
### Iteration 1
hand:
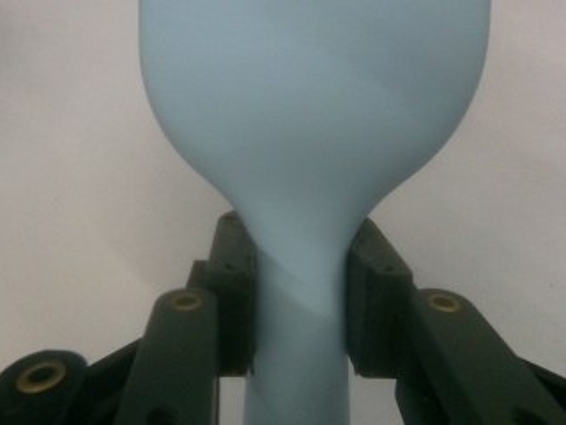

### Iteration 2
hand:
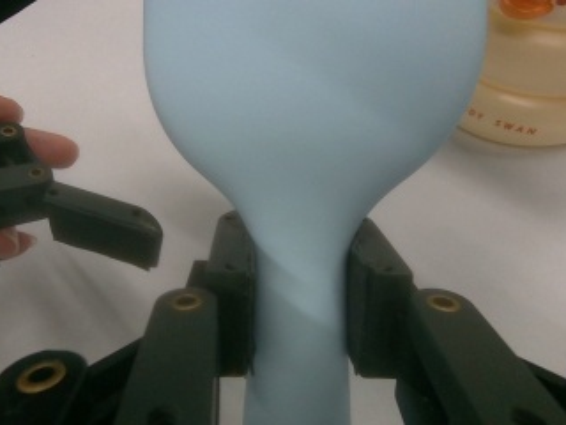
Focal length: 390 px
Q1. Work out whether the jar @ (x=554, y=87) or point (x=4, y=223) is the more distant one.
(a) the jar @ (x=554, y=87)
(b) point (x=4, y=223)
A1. a

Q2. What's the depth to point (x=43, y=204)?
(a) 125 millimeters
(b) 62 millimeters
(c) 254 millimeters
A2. a

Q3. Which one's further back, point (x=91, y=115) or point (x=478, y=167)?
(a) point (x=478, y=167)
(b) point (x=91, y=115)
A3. b

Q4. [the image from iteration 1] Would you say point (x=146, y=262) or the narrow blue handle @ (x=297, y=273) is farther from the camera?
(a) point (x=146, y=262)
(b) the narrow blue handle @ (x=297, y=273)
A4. a

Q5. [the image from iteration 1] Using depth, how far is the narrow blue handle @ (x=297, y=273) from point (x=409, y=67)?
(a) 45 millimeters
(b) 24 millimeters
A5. a

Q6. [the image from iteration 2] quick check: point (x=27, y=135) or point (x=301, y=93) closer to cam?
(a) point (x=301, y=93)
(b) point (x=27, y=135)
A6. a

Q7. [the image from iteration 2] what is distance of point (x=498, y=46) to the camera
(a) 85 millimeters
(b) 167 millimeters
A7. b

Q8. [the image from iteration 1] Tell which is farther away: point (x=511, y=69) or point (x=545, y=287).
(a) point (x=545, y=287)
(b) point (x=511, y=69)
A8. b

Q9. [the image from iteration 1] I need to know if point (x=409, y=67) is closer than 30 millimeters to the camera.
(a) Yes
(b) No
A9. b

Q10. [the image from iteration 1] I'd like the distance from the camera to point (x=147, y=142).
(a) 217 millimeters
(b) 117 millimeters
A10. a

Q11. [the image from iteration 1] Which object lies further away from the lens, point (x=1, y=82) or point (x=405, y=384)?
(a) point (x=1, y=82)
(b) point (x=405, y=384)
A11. a

